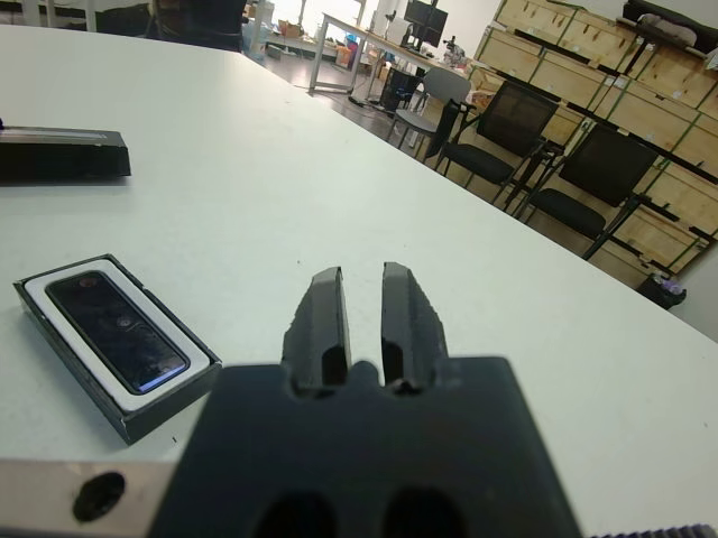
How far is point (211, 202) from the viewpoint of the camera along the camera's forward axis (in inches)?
12.65

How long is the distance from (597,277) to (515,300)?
230mm

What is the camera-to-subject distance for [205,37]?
1968 mm

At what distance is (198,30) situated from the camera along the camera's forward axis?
6.284 feet

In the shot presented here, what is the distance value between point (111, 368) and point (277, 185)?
0.953 ft

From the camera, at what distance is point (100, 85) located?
0.440 m

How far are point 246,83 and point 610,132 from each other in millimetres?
2353

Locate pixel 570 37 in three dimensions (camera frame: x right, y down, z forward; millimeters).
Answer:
(1438, -1803, 2355)

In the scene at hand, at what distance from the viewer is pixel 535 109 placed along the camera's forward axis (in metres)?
2.322

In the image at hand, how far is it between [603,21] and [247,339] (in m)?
3.174

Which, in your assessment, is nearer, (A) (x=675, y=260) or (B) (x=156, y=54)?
(B) (x=156, y=54)

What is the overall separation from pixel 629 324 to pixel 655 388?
0.111 meters

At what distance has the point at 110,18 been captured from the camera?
211.2cm

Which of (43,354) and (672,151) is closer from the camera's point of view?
(43,354)

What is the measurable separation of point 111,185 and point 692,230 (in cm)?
284.2

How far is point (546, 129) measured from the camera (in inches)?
101.07

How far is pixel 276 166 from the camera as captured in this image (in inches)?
17.22

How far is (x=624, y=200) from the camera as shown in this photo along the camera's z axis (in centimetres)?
207.9

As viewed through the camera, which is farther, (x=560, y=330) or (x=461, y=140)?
(x=461, y=140)

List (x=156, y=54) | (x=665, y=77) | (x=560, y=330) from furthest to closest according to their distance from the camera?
(x=665, y=77) → (x=156, y=54) → (x=560, y=330)

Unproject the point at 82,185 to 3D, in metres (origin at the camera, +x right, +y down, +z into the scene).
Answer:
(-0.243, -0.086, 0.276)

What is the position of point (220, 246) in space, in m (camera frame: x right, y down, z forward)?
(-0.126, -0.035, 0.279)

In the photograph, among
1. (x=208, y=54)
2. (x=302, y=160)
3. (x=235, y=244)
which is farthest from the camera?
(x=208, y=54)
